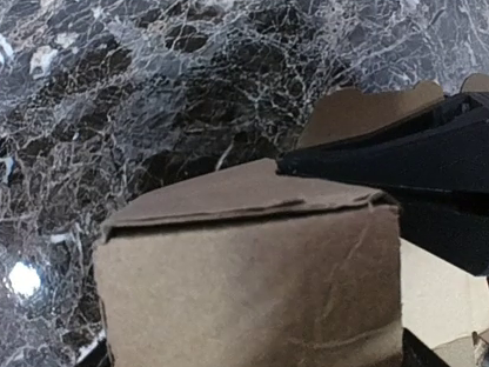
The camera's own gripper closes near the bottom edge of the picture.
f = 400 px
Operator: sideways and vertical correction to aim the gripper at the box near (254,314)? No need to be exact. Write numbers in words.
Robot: Zero centimetres to the left, then three centimetres up.
